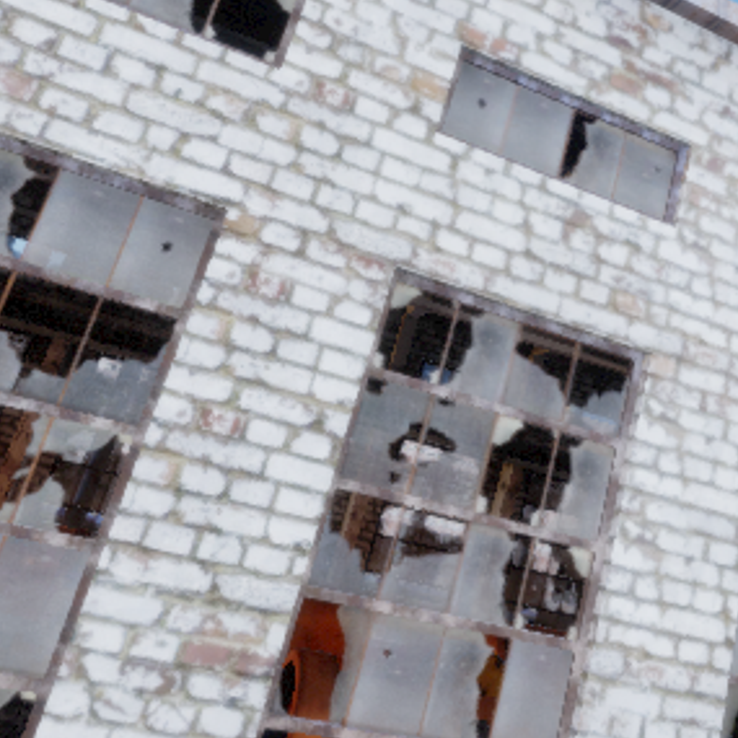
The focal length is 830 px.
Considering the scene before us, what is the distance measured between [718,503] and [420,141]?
4948mm

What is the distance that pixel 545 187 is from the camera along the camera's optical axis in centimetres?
846

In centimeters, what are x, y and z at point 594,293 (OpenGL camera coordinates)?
(241, 80, -846)

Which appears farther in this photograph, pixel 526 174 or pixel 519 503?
pixel 519 503

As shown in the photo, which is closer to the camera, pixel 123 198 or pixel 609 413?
pixel 123 198

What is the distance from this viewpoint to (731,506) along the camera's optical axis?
8.52m

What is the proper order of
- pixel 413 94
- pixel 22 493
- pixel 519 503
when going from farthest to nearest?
pixel 519 503 → pixel 22 493 → pixel 413 94

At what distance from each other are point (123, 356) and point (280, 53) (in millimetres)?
17422

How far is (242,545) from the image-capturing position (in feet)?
25.0

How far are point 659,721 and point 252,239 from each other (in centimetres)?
610

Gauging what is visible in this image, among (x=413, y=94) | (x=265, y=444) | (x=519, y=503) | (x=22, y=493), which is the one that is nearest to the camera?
(x=265, y=444)

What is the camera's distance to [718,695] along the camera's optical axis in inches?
326

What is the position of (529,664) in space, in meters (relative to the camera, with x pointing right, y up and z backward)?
(4.36, -7.64, -22.11)

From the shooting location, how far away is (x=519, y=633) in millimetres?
8128

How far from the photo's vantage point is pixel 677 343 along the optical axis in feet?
28.2

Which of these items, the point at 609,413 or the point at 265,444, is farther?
the point at 609,413

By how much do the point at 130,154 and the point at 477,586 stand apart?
69.3ft

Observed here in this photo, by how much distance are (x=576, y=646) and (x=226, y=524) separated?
11.7 ft

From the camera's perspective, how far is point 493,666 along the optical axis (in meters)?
18.2

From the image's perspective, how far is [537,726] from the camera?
37.1ft

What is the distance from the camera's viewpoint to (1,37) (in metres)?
7.64

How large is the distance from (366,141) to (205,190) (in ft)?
5.19

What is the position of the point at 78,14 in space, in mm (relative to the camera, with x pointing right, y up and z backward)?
(-2508, 3203, -7774)
